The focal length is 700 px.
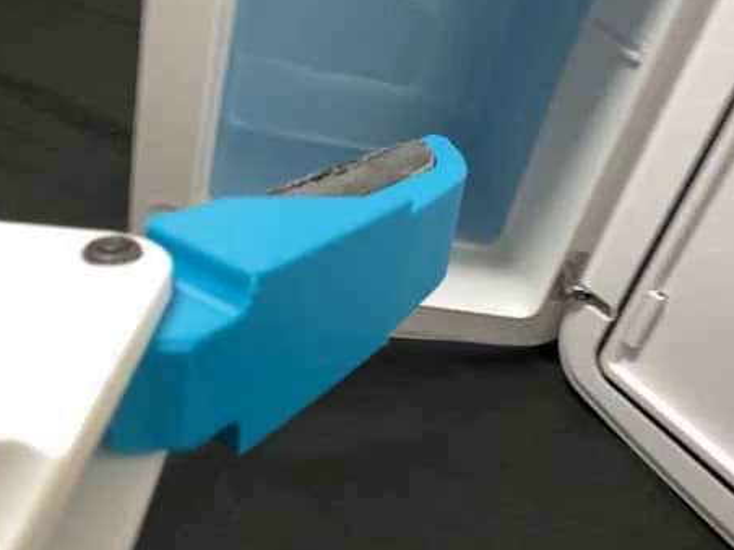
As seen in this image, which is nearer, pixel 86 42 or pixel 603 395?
pixel 603 395

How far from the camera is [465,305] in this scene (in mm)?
413

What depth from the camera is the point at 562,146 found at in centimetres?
41.0

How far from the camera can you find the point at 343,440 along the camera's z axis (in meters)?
0.343

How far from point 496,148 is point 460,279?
0.126 meters

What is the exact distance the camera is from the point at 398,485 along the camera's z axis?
1.072 feet

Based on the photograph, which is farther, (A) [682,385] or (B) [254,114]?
(B) [254,114]

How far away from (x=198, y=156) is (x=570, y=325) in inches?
8.77

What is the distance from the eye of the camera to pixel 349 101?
546 mm

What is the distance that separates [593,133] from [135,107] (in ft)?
1.382

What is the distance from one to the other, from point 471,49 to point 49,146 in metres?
0.332

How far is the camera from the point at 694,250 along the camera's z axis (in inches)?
13.52

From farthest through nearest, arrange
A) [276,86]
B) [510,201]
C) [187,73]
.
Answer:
1. [276,86]
2. [510,201]
3. [187,73]

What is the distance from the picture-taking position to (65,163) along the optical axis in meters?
0.526

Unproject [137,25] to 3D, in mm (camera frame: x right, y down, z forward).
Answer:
(-272, -297, 834)

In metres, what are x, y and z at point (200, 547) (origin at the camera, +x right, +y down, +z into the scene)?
(-0.066, 0.108, 0.285)

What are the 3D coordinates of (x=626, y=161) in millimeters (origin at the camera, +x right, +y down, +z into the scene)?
(134, -59, 367)

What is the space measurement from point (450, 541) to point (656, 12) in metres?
0.267

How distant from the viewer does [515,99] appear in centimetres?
49.0

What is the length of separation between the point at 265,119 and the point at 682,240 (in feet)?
1.057

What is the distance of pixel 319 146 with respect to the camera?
55.8cm

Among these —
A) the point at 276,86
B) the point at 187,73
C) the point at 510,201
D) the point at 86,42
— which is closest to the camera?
the point at 187,73

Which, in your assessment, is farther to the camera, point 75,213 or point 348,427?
point 75,213
